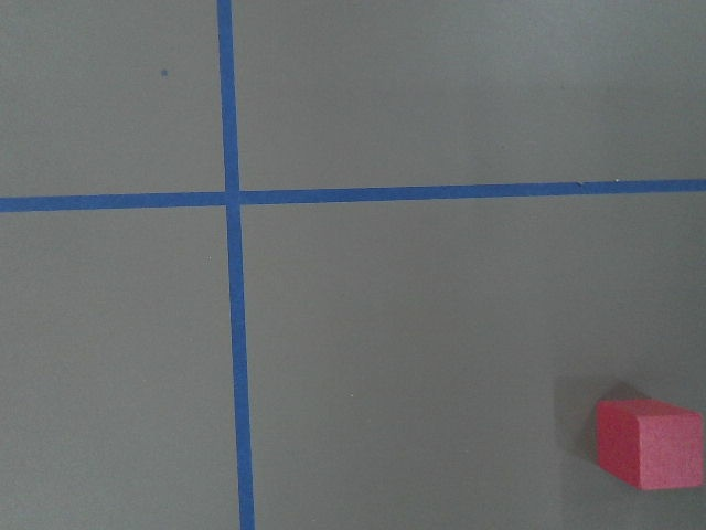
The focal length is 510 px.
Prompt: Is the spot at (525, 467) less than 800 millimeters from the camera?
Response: yes

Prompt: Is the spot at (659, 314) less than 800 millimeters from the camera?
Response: yes

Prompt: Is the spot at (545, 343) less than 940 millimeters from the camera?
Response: yes

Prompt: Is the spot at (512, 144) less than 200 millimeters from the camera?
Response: no

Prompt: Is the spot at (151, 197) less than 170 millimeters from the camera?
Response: no

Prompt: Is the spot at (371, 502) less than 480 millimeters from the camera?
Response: yes

